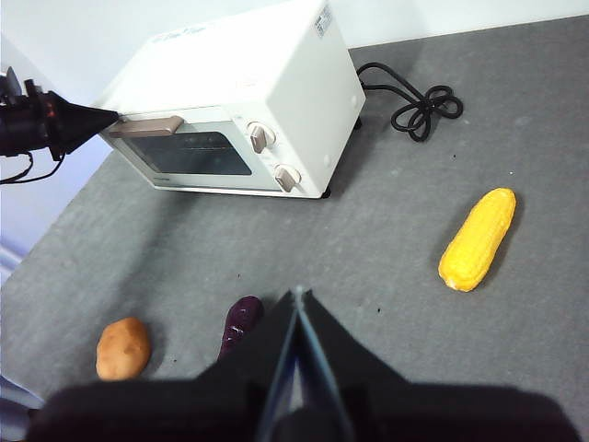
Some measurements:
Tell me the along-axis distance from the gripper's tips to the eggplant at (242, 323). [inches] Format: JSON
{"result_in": 12}
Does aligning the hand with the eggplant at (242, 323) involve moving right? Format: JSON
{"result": false}
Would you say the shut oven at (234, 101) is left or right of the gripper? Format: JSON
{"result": "left"}
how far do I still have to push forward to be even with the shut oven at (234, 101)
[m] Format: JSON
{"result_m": 0.37}
